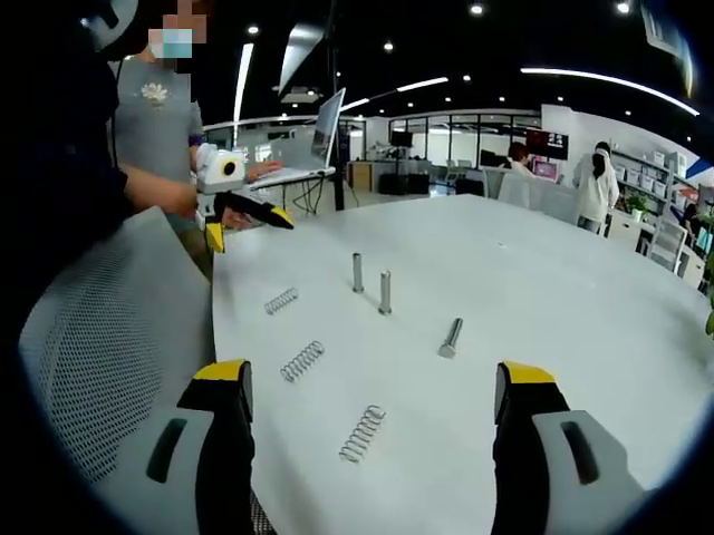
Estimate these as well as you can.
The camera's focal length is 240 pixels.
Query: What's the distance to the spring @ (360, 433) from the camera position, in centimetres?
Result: 14.7 cm.
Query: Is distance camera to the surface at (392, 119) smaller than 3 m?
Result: Nope.
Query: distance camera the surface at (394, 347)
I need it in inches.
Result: 9.2 in.
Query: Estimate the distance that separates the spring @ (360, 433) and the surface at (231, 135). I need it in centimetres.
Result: 627.2 cm.
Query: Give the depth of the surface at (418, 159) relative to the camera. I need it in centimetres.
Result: 494.9 cm.
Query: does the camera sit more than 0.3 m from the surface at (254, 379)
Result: Nope.
